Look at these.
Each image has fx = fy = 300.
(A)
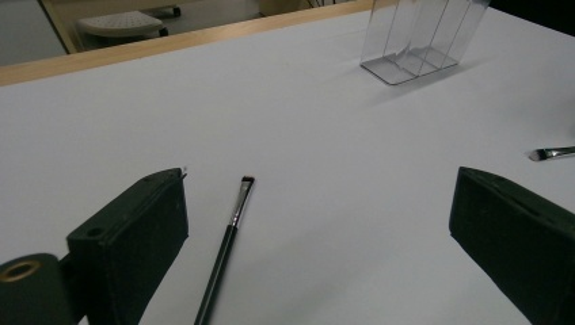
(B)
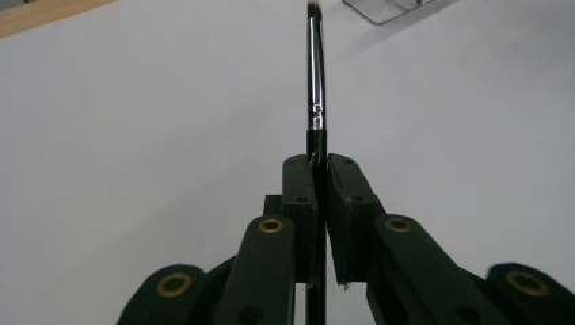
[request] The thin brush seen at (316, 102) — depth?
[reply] roughly 9.4 centimetres
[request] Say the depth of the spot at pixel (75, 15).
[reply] roughly 30.6 centimetres
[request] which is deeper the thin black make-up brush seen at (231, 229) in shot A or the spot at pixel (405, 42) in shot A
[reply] the spot at pixel (405, 42) in shot A
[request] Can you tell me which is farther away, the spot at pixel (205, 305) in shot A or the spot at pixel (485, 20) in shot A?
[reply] the spot at pixel (485, 20) in shot A
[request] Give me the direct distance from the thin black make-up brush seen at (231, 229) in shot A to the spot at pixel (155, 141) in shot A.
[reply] roughly 11.8 centimetres
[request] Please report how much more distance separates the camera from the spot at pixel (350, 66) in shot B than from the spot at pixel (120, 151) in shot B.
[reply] roughly 4.5 centimetres
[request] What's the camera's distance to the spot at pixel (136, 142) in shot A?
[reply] roughly 25.7 centimetres
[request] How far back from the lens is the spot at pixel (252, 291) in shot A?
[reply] roughly 17.3 centimetres
